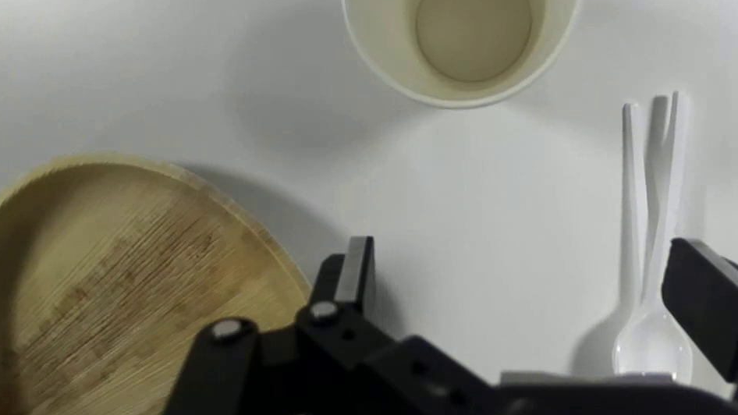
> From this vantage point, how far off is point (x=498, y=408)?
80 mm or so.
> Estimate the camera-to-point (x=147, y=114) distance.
About 317 mm from the camera.
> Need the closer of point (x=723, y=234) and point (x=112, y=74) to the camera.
Point (x=723, y=234) is the nearer one.
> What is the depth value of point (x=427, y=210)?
It's about 286 mm away.
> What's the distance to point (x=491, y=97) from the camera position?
Its depth is about 170 mm.
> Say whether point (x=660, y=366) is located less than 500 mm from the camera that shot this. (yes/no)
Yes
